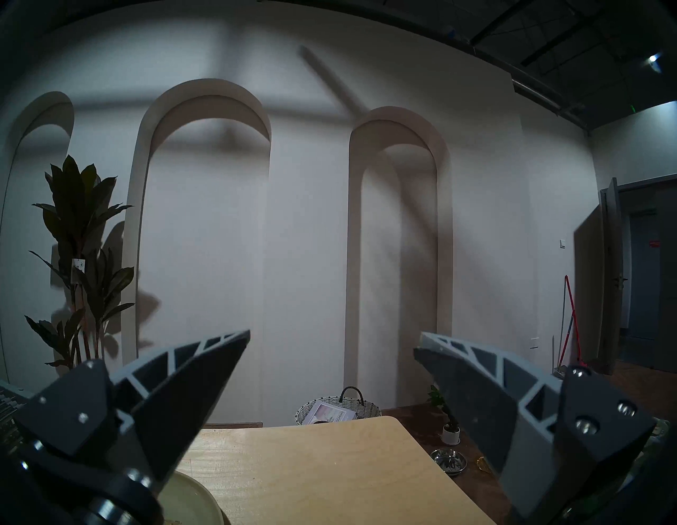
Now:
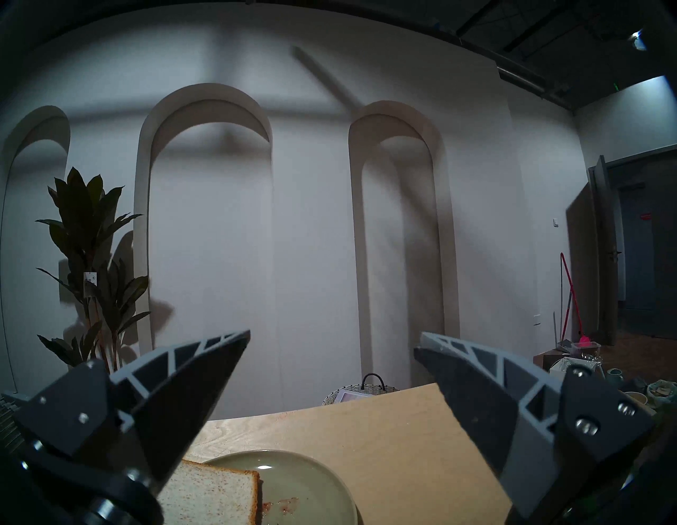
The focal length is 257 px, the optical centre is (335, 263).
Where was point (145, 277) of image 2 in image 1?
[131, 269]
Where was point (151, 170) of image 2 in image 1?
[150, 161]
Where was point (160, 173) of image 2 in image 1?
[158, 166]
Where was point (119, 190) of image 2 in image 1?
[112, 180]
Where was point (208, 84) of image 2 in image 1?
[212, 80]
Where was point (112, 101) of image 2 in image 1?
[117, 91]
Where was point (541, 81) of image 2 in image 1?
[557, 98]
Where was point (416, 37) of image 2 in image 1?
[429, 44]
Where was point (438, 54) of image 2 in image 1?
[450, 63]
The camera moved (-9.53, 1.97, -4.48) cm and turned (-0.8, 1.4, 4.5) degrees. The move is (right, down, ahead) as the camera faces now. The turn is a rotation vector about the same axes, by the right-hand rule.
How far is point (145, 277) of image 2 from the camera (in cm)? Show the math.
Same point in image 1: (131, 269)
Lens distortion: too large to triangulate
Estimated depth ≈ 123.5 cm
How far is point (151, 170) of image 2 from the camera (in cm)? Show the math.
Same point in image 1: (150, 161)
Lens distortion: too large to triangulate
Estimated depth ≈ 150.5 cm
